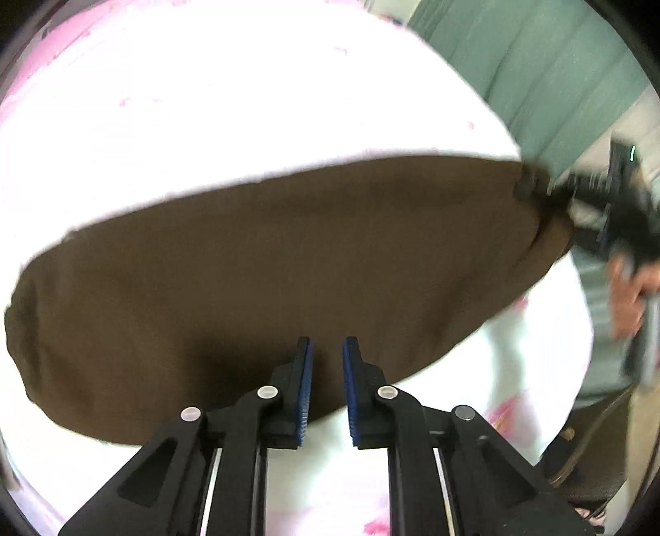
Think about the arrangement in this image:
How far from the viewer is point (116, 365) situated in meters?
0.146

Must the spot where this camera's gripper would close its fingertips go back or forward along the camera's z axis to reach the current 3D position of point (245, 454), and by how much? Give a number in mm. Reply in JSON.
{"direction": "back", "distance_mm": 81}

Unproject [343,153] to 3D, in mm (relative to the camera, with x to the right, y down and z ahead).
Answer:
(20, -149, 271)

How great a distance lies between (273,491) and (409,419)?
0.202 meters

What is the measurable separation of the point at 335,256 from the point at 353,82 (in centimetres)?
32.1

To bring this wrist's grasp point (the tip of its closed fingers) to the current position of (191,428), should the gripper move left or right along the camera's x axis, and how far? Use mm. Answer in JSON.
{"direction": "left", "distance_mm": 38}

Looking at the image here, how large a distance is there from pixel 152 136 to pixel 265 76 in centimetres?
18.5

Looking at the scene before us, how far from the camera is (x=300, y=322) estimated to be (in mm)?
185

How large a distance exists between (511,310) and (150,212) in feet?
1.527

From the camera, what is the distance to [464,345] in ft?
0.889

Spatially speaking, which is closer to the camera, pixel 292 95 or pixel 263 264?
pixel 263 264

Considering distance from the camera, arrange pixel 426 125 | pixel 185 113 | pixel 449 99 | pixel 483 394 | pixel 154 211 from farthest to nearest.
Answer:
pixel 449 99 → pixel 426 125 → pixel 483 394 → pixel 185 113 → pixel 154 211

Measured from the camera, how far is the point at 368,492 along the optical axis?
0.632 feet

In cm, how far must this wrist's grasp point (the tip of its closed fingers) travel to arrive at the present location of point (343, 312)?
6.5

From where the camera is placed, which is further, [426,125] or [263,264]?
[426,125]

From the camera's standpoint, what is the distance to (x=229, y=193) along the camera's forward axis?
0.189 m

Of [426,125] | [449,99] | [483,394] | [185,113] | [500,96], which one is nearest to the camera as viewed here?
[185,113]

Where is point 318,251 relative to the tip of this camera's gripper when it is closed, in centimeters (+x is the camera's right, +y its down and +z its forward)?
(-0.6, -5.7, 6.5)

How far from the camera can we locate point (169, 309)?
0.544 ft

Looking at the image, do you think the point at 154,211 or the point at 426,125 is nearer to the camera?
the point at 154,211

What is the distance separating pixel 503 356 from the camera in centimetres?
28.5

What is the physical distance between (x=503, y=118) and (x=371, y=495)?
1690 millimetres

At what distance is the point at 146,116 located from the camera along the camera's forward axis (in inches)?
7.78

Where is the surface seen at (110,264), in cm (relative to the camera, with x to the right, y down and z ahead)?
(-18.5, -1.4, 15.9)

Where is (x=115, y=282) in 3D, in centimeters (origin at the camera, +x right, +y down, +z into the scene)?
(-17.6, 0.2, 15.8)

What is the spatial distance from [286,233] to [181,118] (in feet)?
0.674

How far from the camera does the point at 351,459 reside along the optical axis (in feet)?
0.654
